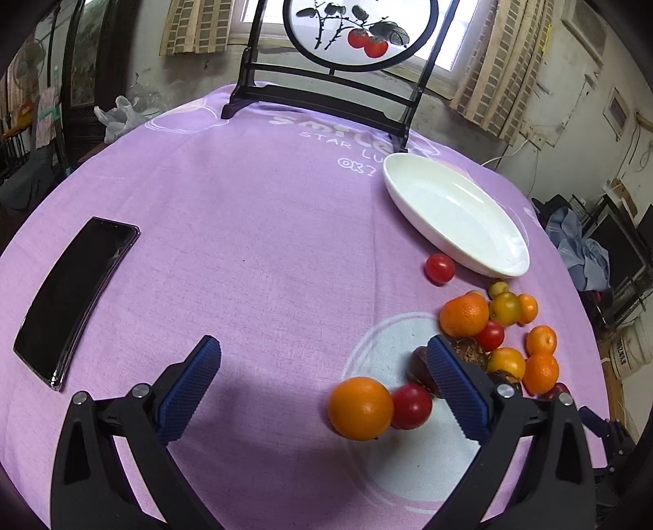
Give the depth of the red tomato located at (412, 406) relative to the camera.

approximately 12.7 cm

Which is at a greater distance from the camera, pixel (275, 353) or pixel (532, 328)?

pixel (532, 328)

Can you tell how far pixel (463, 136) is from the camera?

approximately 91.8 cm

What is the distance between the red tomato located at (412, 406) and pixel (387, 196), measured point to point?

approximately 25.5 cm

